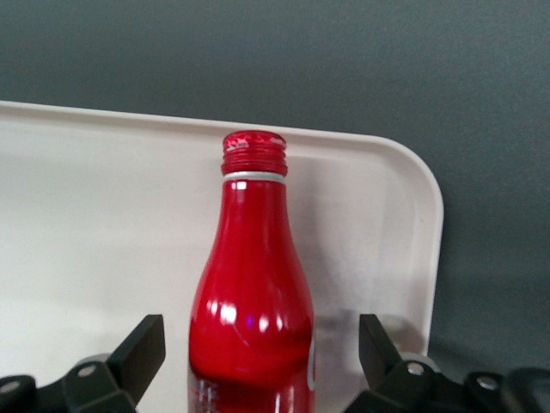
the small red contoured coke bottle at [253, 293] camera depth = 12.9 cm
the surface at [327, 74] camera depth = 17.7 cm
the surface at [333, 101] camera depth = 17.5 cm
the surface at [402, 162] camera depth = 16.3 cm
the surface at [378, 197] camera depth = 16.6 cm
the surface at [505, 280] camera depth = 15.4 cm
